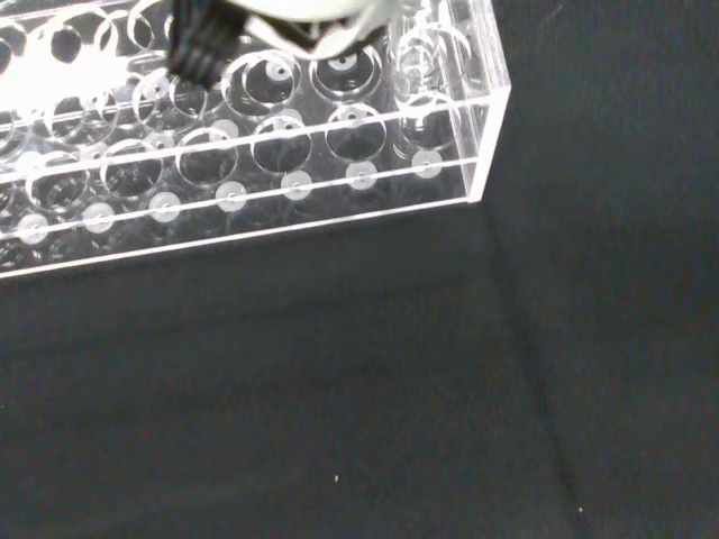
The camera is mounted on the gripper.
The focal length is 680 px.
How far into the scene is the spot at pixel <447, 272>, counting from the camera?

Roughly 238 millimetres.

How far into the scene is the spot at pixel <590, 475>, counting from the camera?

Roughly 216 millimetres.

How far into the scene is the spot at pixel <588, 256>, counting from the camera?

Roughly 236 millimetres.

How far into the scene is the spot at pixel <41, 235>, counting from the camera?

Roughly 248 millimetres.

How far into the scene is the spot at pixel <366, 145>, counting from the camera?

Roughly 250 millimetres.

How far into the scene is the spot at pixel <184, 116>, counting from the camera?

Roughly 239 millimetres.

